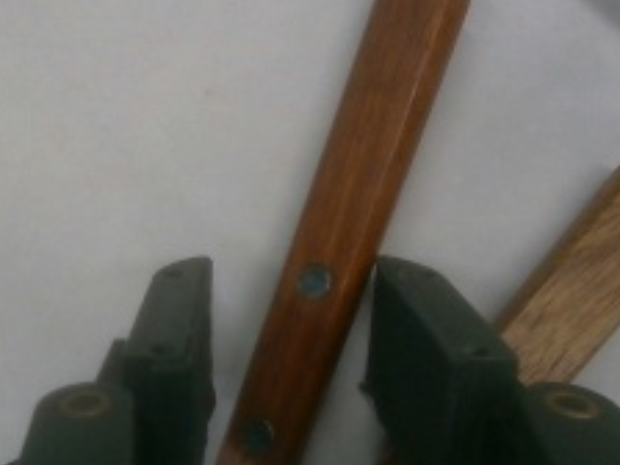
The z-distance from the camera to the smooth reddish-brown wooden handle at [350, 181] is 10.7cm.
The spot at [31, 311] appears at a camera distance of 11.2cm.
With the spot at [114, 424] set to zero depth, the spot at [292, 449] sits at 3.8cm.
From the viewpoint of this photo, the spot at [546, 352] is 10.2cm away.
Comparing the spot at [590, 258] with the spot at [148, 322], the object at greater depth is the spot at [590, 258].
The spot at [294, 101] lies at roughly 12.0cm from the camera.
The straight-line distance between the spot at [294, 101] and the smooth reddish-brown wooden handle at [350, 181] is 2.4cm.
The estimated distance from the spot at [590, 258] to the spot at [292, 449] is 5.9cm.
